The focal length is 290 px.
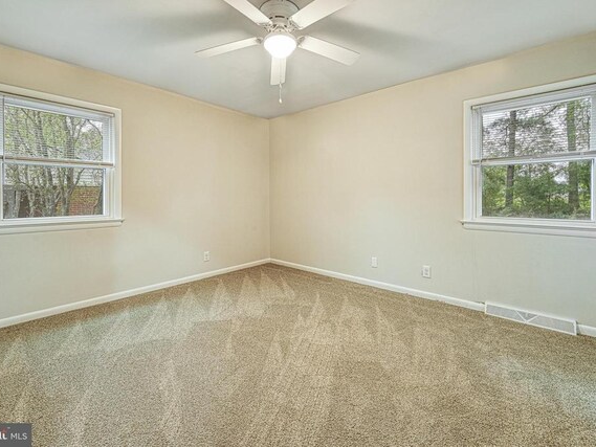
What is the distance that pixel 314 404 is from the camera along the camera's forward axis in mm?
1612

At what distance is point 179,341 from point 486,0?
3.25 meters

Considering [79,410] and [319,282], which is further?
[319,282]

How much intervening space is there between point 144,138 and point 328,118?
2.34m

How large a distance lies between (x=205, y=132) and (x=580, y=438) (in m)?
4.30

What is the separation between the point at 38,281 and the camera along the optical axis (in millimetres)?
2702

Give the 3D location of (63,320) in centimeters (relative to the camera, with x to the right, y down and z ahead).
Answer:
(-215, 89, 266)

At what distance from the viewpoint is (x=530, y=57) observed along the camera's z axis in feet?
8.51

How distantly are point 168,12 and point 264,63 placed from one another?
974 millimetres

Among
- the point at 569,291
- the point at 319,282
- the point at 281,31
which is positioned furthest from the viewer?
the point at 319,282

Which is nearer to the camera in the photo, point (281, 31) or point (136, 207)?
point (281, 31)

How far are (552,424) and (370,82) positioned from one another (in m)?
3.16

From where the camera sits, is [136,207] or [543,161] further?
[136,207]

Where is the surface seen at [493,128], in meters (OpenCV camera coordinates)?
(1.91, -0.93, 2.89)

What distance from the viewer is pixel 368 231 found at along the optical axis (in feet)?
12.2

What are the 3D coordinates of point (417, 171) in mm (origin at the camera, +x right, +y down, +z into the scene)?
(1329, -585, 3290)

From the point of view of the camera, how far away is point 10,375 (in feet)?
6.05

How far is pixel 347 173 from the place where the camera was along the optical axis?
3885mm

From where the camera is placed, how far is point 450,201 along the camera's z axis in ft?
10.1

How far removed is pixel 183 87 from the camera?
11.1ft

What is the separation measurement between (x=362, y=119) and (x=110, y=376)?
3.54 metres

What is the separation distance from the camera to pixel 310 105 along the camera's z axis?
4.06 m

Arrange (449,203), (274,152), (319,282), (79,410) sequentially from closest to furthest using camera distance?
(79,410) < (449,203) < (319,282) < (274,152)
